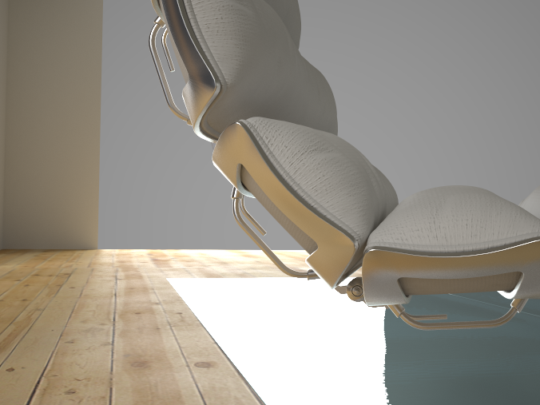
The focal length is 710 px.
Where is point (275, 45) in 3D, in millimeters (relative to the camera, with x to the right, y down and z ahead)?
(5, -125, 565)

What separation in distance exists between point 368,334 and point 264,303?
70cm

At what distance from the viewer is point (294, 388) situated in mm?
1307

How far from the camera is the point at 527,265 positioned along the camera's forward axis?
17.5 inches

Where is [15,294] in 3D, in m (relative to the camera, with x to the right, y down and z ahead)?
(-0.96, 0.35, 2.71)

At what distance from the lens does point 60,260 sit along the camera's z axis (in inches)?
181

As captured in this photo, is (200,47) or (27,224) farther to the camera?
(27,224)

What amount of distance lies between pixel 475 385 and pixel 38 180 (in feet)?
16.5

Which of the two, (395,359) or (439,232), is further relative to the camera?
(395,359)

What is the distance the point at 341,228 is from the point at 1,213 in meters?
5.63

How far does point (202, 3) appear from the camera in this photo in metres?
0.50

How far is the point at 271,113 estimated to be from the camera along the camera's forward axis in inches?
24.5

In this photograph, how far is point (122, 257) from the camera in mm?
4917

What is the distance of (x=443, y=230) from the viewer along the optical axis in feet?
1.51

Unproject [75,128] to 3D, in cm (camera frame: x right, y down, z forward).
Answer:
(-160, -61, 588)

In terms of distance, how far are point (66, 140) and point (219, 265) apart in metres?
2.24

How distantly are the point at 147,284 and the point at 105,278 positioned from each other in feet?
1.19

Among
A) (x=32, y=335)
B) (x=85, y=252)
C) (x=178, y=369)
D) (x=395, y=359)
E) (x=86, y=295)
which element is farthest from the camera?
(x=85, y=252)

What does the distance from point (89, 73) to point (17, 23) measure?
0.68m

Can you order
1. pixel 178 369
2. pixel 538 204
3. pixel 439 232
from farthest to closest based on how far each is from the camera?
pixel 178 369, pixel 538 204, pixel 439 232

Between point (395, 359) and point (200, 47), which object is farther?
point (395, 359)

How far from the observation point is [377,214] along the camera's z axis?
0.54 metres

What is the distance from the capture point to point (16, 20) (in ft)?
19.0
